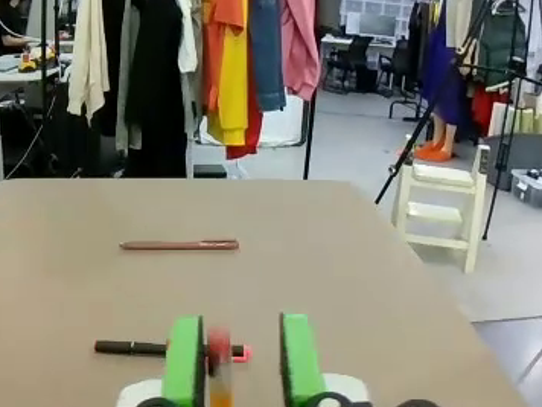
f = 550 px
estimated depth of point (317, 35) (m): 2.0
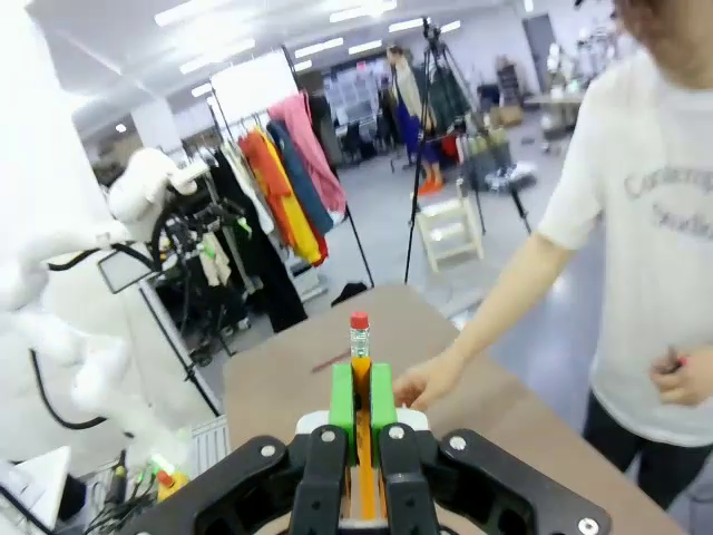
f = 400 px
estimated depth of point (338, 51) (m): 5.5
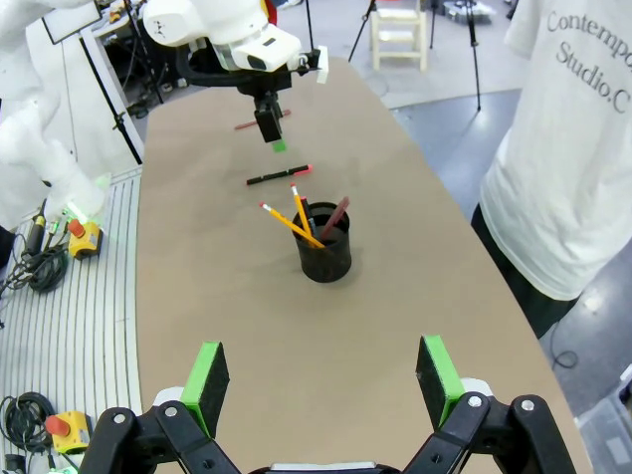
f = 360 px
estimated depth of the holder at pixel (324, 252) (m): 0.5
